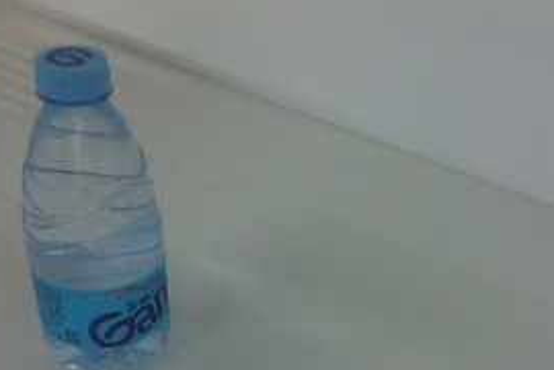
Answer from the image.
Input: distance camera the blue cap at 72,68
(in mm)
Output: About 394 millimeters.
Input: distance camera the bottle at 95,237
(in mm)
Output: About 425 millimeters.
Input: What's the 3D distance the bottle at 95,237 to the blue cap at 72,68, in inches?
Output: About 3.0 inches.
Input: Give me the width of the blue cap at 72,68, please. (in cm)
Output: About 3.1 centimeters.
